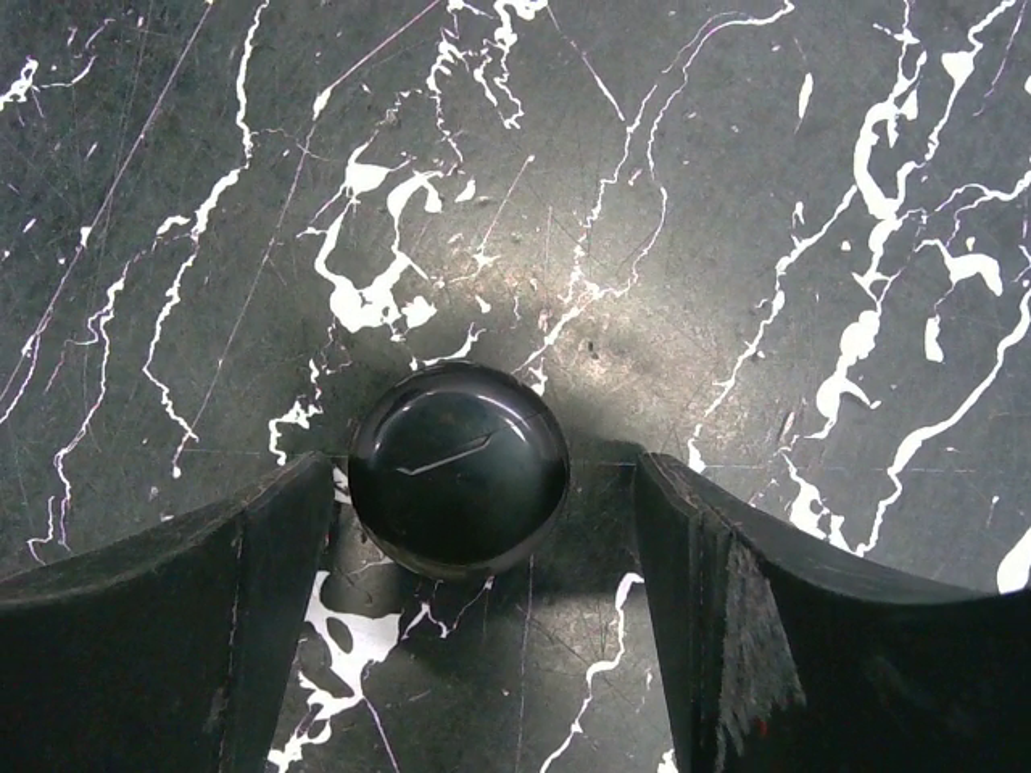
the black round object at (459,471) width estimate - 4.6cm
